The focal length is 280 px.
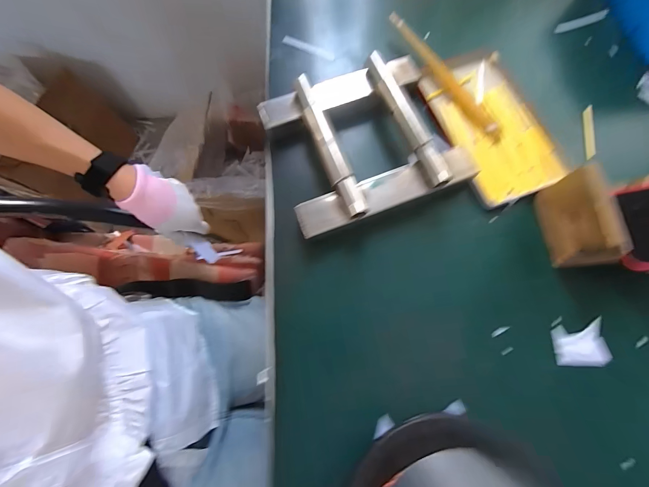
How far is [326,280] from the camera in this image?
1.053 ft

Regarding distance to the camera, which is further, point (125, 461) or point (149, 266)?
point (149, 266)

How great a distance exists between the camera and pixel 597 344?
10.83 inches

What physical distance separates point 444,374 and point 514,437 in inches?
2.69

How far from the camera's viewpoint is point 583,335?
277 millimetres

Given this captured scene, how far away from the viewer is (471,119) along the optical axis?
0.349m

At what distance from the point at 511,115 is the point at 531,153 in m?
0.054

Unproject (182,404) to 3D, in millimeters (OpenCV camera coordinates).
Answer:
(-178, 202, 355)

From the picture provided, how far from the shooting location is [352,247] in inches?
12.44

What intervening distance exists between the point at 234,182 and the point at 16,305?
512 millimetres

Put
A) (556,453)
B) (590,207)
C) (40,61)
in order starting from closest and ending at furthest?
(556,453)
(590,207)
(40,61)

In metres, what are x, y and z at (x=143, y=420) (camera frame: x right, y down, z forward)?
(-0.188, 0.185, 0.295)

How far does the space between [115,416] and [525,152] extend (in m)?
0.531

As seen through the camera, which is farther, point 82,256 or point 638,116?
point 82,256

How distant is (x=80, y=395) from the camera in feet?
0.709

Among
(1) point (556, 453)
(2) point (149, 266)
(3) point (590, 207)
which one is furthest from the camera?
(2) point (149, 266)

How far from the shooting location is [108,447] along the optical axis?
264mm

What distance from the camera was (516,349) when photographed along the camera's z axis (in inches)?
10.84

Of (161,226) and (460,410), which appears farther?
(161,226)

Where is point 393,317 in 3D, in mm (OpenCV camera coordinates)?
(75, 81, 309)

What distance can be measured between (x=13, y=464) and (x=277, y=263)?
0.752 ft

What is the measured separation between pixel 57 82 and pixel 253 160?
0.736 meters

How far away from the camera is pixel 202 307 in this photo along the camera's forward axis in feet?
1.508
